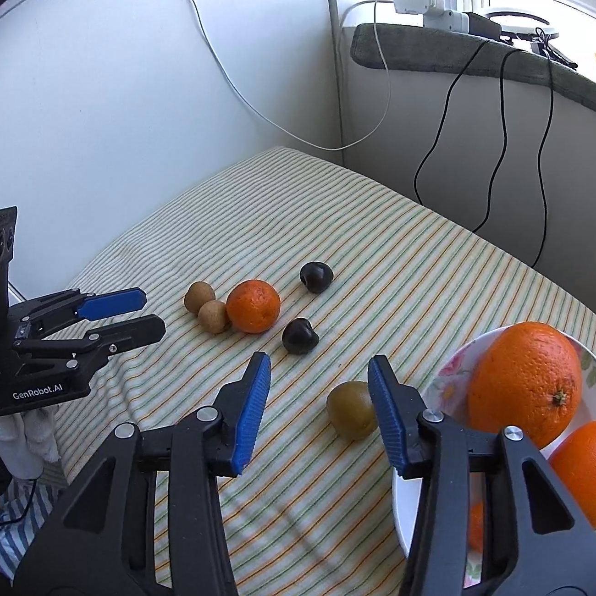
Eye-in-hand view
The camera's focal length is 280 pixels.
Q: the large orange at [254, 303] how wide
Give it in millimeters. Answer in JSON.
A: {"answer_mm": 37}
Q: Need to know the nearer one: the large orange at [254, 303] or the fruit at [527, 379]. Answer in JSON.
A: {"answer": "fruit"}
